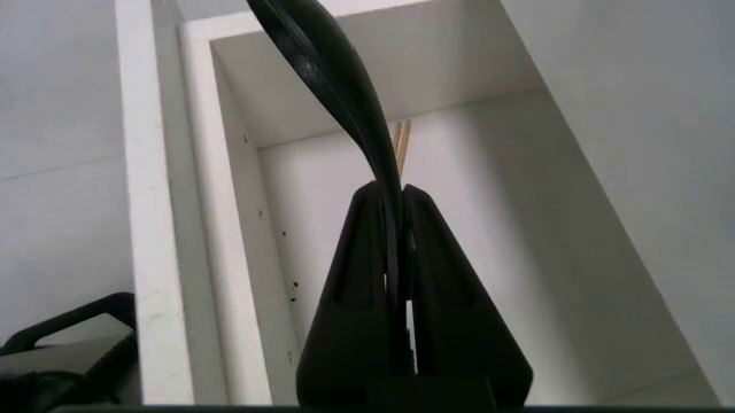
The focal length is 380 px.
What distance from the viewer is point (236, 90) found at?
271 mm

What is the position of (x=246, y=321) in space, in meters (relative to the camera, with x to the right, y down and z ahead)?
(-0.054, 0.052, 0.170)

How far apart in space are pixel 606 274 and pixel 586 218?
48mm

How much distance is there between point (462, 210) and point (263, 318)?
197 millimetres

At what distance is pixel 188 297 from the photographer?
14.6cm

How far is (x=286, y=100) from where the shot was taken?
29.6 centimetres

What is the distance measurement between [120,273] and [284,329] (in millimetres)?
598

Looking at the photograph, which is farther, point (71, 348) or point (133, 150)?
point (71, 348)

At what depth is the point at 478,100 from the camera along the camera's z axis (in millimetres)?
348

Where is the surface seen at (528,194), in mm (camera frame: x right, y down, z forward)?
(141, -11, 320)

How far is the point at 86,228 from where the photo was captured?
719mm

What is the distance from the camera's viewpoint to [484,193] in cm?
32.3

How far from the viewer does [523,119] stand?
34.1cm

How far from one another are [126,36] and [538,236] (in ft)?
1.014

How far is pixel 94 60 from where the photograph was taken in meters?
0.841

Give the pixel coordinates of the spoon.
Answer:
(333, 69)

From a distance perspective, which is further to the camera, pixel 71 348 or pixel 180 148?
pixel 71 348

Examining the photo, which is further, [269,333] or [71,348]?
[71,348]
